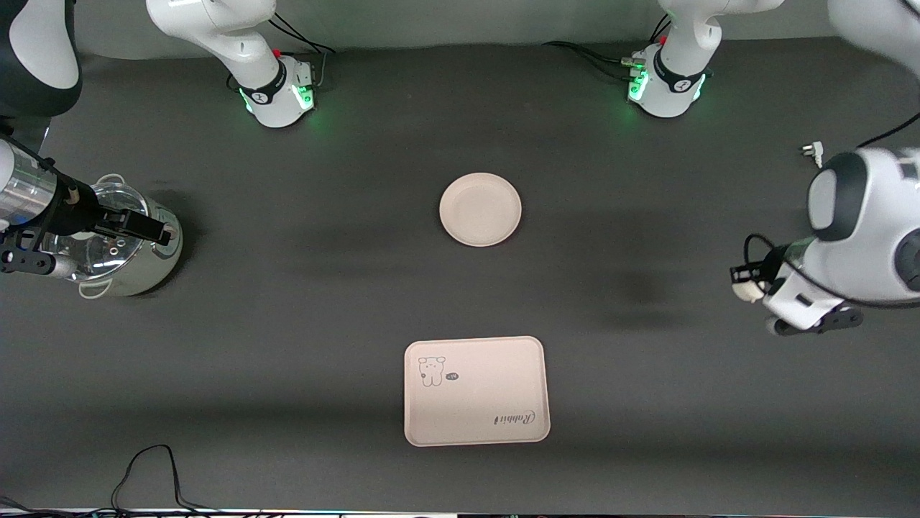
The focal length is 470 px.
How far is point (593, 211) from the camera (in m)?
1.14
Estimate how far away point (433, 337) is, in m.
1.05
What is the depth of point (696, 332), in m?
1.03
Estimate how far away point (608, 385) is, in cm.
99.9
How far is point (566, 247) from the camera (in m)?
1.11
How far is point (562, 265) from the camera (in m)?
1.10
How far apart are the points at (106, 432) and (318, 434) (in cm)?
46.8
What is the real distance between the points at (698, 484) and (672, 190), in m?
0.66
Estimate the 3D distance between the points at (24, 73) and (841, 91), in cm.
163.6
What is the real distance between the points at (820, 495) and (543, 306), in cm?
63.7
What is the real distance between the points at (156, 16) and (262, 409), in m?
0.83
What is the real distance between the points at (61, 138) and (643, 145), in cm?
157.1
